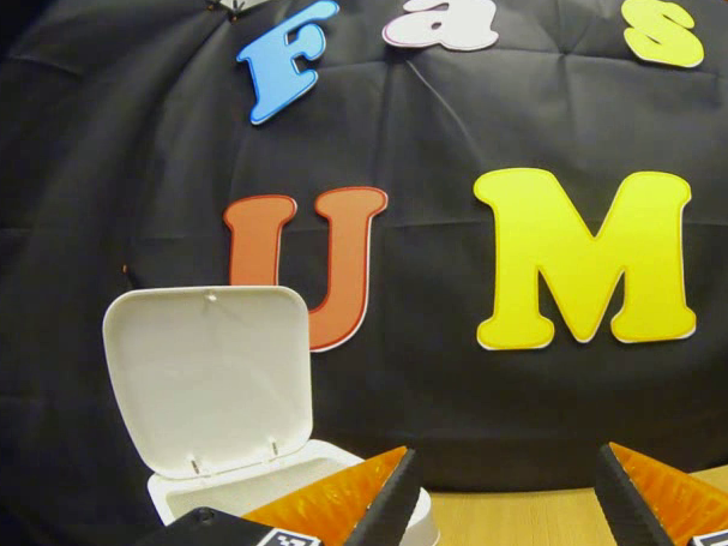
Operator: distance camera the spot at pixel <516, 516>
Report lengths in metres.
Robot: Approximately 0.480 metres.
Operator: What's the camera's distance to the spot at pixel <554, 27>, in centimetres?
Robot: Approximately 54.5 centimetres.
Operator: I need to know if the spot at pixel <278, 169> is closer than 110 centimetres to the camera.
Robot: Yes.
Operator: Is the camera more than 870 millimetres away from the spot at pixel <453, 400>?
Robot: No.
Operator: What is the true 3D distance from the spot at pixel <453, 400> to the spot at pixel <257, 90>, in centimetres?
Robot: Approximately 78.5 centimetres.
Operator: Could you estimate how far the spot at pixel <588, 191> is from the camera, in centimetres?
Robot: Approximately 49.1 centimetres.
